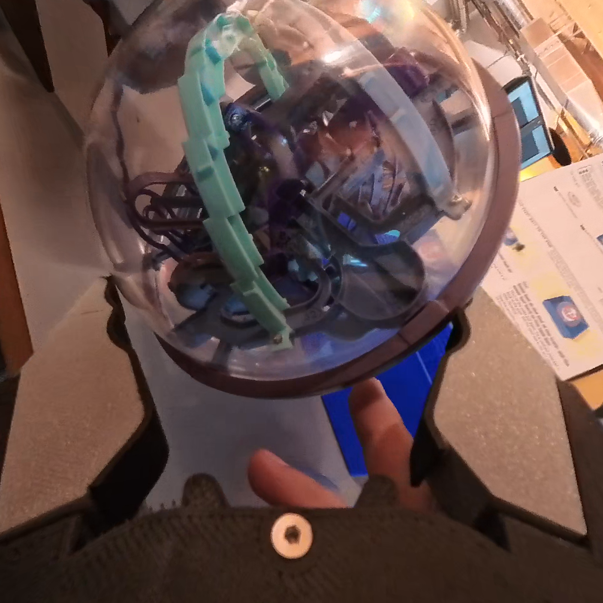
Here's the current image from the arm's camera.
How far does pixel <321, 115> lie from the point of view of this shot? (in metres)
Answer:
0.097
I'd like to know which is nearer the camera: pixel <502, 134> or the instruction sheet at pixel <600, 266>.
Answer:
pixel <502, 134>
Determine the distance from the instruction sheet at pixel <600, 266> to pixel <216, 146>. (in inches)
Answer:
24.8
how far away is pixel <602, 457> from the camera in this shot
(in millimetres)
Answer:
67
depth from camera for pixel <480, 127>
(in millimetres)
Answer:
101
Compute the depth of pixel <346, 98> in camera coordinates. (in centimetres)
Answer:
9.7
